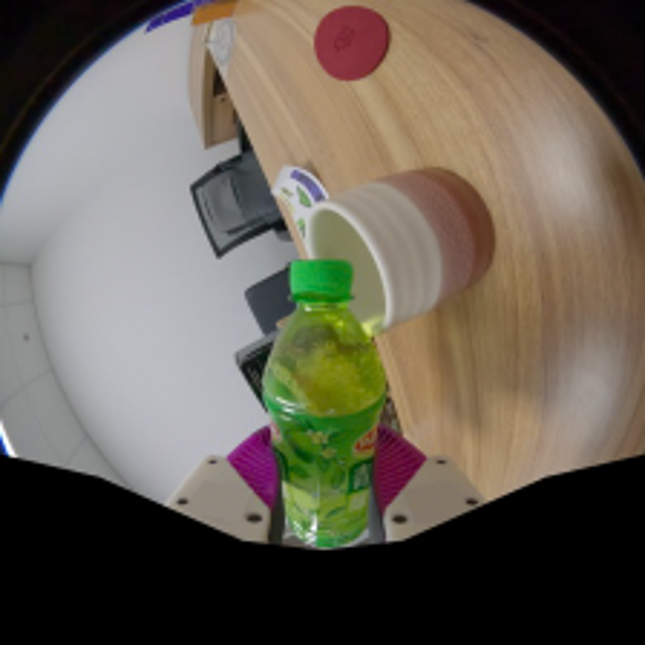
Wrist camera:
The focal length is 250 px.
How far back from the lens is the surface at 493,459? about 18 cm
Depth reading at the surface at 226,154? about 127 cm
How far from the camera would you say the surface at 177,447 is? about 138 cm
